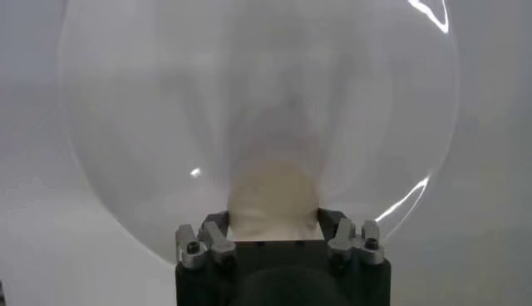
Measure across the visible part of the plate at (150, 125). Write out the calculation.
True size ≈ 32.7 cm
Opposite edges: (69, 131), (453, 131)
Size in the image = 453 − 69 = 384 px
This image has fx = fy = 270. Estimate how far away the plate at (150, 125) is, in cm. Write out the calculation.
Distance from the camera = focal length × true size ÷ size in the image = 270 × 32.7 ÷ 384 = 23.0 cm
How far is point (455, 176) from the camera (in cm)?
27.0
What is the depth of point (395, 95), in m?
0.25
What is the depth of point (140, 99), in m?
0.22
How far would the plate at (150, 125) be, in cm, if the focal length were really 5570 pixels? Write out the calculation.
Distance from the camera = focal length × true size ÷ size in the image = 5570 × 32.7 ÷ 384 = 474.3 cm
